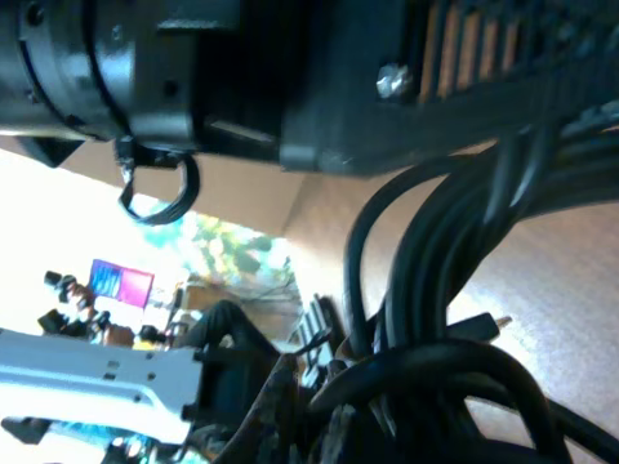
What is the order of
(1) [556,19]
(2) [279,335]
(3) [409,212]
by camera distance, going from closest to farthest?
1. (1) [556,19]
2. (3) [409,212]
3. (2) [279,335]

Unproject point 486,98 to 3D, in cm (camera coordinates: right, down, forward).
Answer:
(3.8, -2.8, 8.7)

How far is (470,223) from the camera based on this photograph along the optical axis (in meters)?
0.100

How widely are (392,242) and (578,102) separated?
0.385 meters

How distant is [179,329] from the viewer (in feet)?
7.112

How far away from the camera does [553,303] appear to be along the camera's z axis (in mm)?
261

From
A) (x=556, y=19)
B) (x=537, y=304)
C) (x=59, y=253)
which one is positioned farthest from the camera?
(x=59, y=253)

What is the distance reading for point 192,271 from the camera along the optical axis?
2.564 m

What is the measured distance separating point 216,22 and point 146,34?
0.011 m

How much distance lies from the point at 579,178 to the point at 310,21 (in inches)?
2.99

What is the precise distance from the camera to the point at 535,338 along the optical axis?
265 millimetres

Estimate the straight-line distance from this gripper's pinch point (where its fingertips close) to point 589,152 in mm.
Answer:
86

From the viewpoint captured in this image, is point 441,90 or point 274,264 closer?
point 441,90

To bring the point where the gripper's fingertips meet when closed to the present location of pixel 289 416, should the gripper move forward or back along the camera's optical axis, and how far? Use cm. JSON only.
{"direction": "back", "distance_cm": 2.8}

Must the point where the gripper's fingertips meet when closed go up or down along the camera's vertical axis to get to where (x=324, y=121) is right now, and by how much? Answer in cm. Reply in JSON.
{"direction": "up", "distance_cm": 5.8}

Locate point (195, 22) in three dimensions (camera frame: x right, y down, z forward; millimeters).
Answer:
(-19, -34, 69)

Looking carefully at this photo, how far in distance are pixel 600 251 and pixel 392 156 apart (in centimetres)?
22.0

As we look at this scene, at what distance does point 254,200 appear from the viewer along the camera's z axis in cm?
88.7

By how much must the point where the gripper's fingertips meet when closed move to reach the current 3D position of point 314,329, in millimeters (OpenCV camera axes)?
(4, 91, 444)

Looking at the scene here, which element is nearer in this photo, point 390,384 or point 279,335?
point 390,384

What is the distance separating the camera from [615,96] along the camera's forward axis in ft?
0.279

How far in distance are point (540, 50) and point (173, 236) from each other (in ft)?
8.345

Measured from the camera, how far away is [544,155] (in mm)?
95

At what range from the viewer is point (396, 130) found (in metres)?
0.088

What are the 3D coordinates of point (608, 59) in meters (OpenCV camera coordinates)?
(0.062, -0.036, 0.084)

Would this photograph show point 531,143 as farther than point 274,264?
No

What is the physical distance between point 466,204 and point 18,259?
2.693 meters
